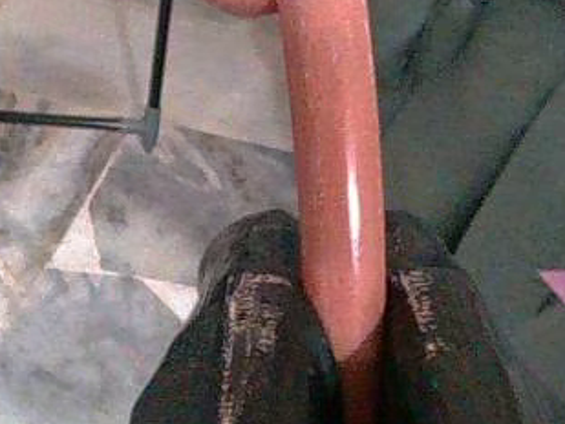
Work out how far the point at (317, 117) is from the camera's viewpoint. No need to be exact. That's 7 cm.
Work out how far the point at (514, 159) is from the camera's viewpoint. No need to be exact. That's 82 cm.
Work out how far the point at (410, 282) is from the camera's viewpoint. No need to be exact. That's 7 cm.
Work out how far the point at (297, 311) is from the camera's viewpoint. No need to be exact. That's 7 cm.
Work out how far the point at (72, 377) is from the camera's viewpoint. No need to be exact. That's 89 cm.
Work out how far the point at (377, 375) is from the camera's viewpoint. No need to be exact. That's 7 cm.
